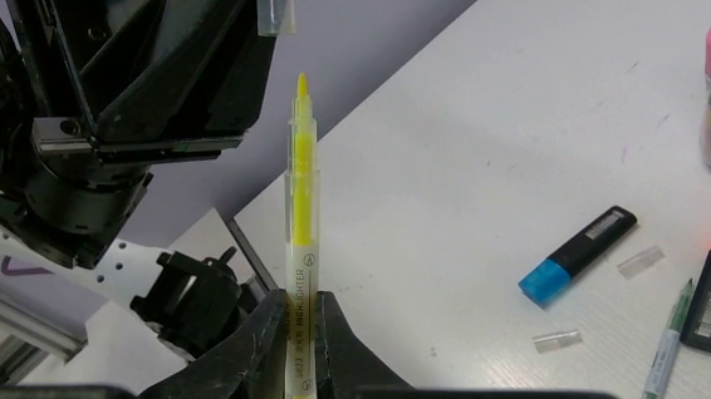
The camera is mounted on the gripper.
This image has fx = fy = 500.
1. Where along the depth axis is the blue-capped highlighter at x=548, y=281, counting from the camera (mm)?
396 mm
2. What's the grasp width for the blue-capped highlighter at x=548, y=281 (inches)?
0.9 in
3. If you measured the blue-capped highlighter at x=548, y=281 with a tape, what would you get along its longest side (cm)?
10.6 cm
